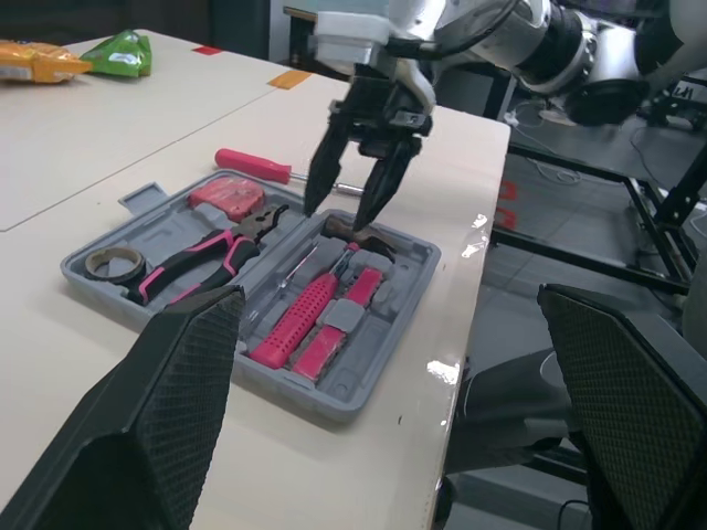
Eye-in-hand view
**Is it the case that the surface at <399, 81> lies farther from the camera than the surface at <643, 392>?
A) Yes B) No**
A

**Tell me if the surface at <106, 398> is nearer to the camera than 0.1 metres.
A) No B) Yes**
B

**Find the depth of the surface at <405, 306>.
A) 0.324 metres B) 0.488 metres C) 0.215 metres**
A

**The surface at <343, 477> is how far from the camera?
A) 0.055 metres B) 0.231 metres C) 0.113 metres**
B

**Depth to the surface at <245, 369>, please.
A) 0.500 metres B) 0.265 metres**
B

